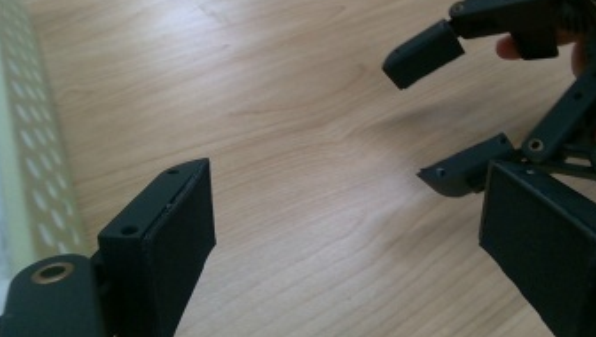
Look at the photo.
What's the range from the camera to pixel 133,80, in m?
0.246

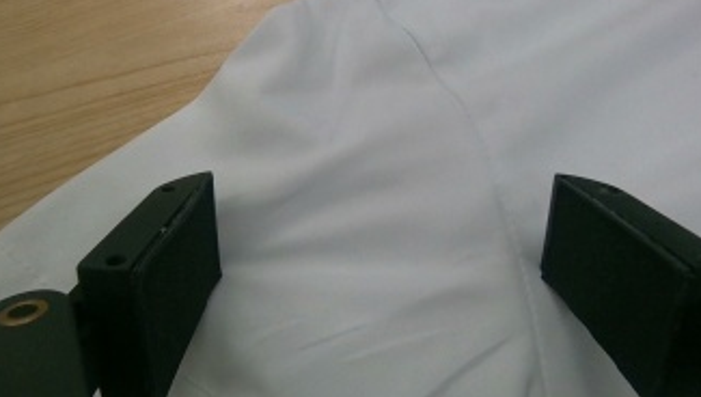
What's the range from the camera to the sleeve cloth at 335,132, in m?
0.120

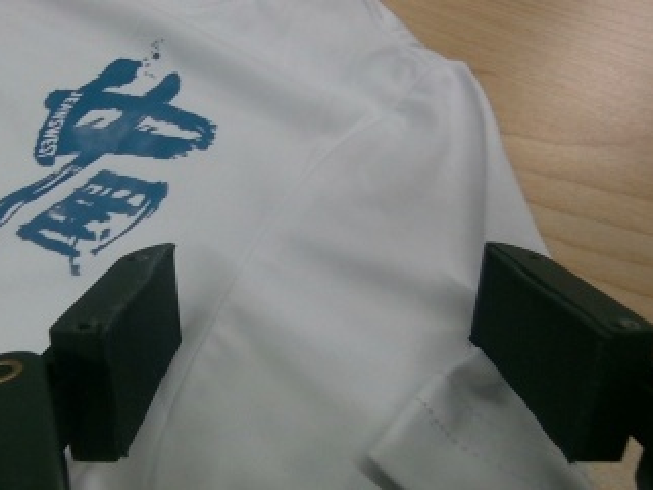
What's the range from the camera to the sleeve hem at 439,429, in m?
0.086

